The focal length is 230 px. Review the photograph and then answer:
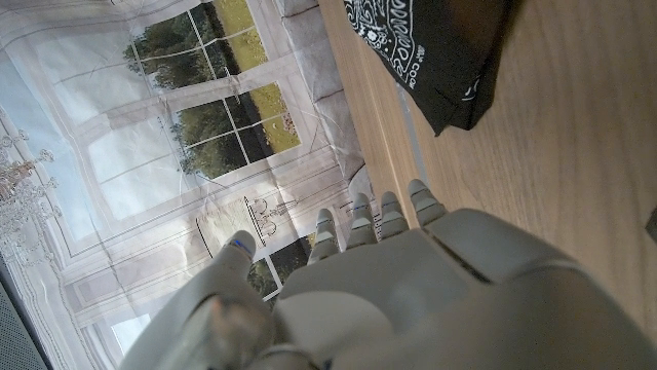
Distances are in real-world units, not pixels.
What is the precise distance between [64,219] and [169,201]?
9.60 inches

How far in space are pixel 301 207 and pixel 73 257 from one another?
0.50 m

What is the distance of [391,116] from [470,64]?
19.3 cm

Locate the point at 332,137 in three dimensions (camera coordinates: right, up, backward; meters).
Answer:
(0.020, 0.118, -0.546)

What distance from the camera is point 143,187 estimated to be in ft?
1.52

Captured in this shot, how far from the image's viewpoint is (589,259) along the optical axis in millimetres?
146

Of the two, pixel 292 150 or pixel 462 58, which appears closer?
pixel 462 58

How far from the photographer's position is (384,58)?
9.00 inches

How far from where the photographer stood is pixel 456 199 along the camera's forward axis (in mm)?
260

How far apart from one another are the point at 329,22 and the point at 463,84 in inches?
16.50

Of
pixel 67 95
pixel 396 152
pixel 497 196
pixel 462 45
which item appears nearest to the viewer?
pixel 462 45

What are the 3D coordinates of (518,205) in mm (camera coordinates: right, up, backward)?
(157, -10, -184)

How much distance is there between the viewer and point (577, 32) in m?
0.12

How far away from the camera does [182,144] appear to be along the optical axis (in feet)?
1.56

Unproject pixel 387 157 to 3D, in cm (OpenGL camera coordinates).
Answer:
(11.6, 5.5, -41.5)

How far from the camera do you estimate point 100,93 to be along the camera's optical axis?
451 millimetres

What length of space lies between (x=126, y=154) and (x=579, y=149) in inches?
24.85

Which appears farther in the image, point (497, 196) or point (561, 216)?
point (497, 196)

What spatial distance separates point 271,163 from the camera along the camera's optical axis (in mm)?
514

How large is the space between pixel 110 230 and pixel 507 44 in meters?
0.67

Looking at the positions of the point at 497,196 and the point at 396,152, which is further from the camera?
the point at 396,152

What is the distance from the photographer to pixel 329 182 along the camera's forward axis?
546 millimetres

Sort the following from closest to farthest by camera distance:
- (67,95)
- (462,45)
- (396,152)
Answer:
(462,45), (396,152), (67,95)
